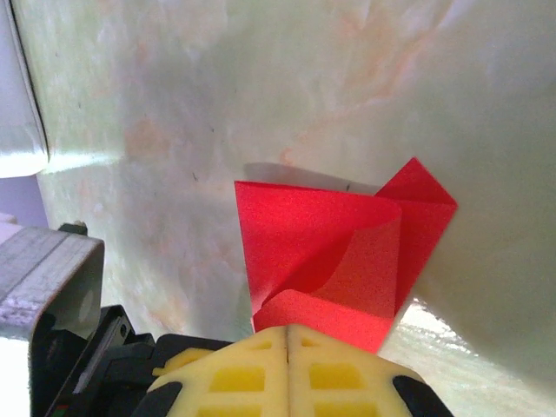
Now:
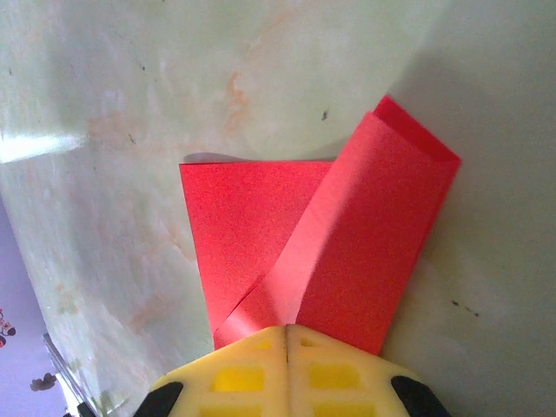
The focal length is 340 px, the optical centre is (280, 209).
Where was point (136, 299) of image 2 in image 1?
[181, 302]
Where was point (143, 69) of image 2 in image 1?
[212, 131]
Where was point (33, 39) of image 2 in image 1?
[110, 87]
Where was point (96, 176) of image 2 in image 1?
[156, 200]
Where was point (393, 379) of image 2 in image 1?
on the gripper
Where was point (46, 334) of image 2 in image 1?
hidden
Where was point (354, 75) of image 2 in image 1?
[368, 167]
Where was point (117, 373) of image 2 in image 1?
hidden
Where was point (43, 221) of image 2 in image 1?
[90, 230]
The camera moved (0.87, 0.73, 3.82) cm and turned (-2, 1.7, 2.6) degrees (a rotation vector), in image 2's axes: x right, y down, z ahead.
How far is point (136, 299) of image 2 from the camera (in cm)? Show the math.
Match in image 1: (181, 302)
Lens distortion: small
With the camera's turn undone = (181, 302) rotated by (2, -1.7, -2.6) degrees = (175, 295)
Disparity in x = 175 - 136 = 39 px
Pixels from centre = 175 - 280 = -105 px
Depth = (focal length · move right - pixels from centre · move ahead) / disparity = (340 · 0.87 - (-105) · 3.82) / 39 = (295.8 - (-401.1)) / 39 = 696.9 / 39 = 17.9 cm
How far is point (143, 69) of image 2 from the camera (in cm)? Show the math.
Match in image 1: (212, 131)
Lens distortion: small
With the camera's turn undone = (212, 131) rotated by (2, -1.7, -2.6) degrees = (197, 121)
Disparity in x = 197 - 143 = 54 px
Pixels from centre = 197 - 280 = -83 px
Depth = (focal length · move right - pixels from centre · move ahead) / disparity = (340 · 0.87 - (-83) · 3.82) / 54 = (295.8 - (-317.06)) / 54 = 612.86 / 54 = 11.3 cm
